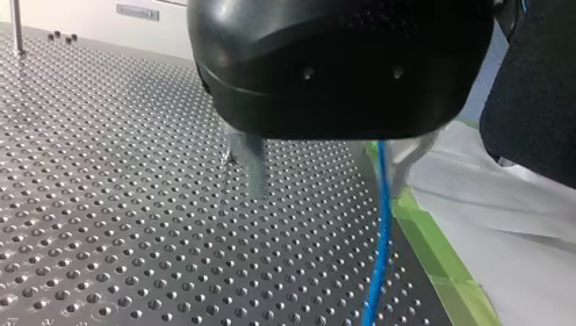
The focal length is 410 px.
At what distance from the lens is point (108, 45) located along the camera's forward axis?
77.7cm

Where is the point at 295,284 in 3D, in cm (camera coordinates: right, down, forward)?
(0.2, 8.9, 33.9)

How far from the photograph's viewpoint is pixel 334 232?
417mm

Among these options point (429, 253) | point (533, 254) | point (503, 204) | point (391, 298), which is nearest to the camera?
point (391, 298)

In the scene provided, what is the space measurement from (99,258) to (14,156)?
0.17 m

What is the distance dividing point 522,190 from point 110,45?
773 millimetres

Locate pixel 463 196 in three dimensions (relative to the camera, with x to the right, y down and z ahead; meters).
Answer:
(0.242, 0.029, 0.584)

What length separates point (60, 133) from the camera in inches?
18.19

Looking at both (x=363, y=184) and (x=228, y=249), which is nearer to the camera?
(x=228, y=249)

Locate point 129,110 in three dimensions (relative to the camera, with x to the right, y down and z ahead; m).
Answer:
(-0.218, -0.087, 0.554)

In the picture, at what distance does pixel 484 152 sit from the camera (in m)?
0.84

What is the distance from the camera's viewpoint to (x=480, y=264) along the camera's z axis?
0.43 metres

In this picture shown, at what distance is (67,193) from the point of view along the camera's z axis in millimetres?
379

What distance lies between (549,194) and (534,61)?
0.25 meters

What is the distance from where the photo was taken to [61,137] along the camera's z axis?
45.6 centimetres

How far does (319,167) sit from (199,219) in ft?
0.67

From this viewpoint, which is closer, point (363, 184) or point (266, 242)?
point (266, 242)

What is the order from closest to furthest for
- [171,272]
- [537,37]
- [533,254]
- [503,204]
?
1. [171,272]
2. [533,254]
3. [503,204]
4. [537,37]

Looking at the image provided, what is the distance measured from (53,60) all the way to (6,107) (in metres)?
0.20

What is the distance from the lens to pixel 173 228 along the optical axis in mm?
365

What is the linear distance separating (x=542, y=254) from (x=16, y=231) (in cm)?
53.4

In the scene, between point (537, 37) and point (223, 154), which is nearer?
point (223, 154)

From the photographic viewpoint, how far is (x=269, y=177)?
489 millimetres
